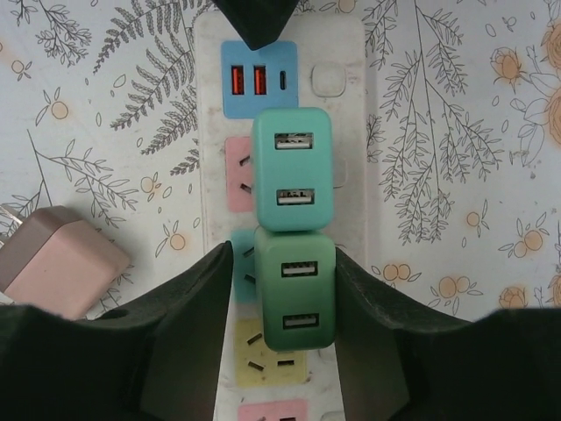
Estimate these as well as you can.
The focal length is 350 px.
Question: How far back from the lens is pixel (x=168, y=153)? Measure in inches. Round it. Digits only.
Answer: 7

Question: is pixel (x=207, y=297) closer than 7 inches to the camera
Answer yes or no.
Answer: Yes.

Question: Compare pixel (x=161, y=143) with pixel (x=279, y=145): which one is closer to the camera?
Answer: pixel (x=279, y=145)

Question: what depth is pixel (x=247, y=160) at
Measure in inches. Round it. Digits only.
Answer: 6

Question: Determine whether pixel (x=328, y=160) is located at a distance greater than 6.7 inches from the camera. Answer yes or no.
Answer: No.

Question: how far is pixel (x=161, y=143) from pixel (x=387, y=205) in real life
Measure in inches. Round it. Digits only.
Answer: 5

